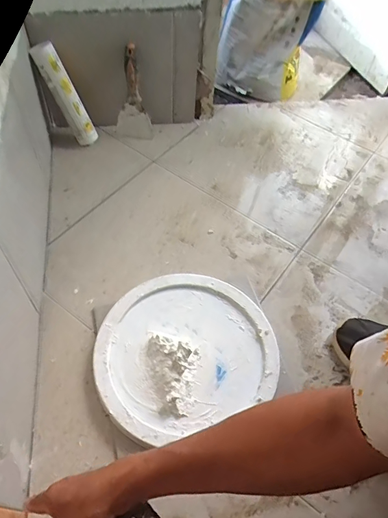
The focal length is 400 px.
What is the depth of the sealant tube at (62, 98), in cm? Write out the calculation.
Edges: (38, 44), (92, 144)
Actual span ≈ 25.5 cm
Span in the image = √((92 - 38)² + (144 - 44)²) = 114 px
Depth = focal length · actual span / span in the image = 400 · 25.5 / 114 = 89.5 cm
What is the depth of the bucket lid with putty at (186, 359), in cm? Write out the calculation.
Edges: (92, 359), (280, 359)
Actual span ≈ 31.1 cm
Span in the image = 280 - 92 = 188 px
Depth = focal length · actual span / span in the image = 400 · 31.1 / 188 = 66.2 cm
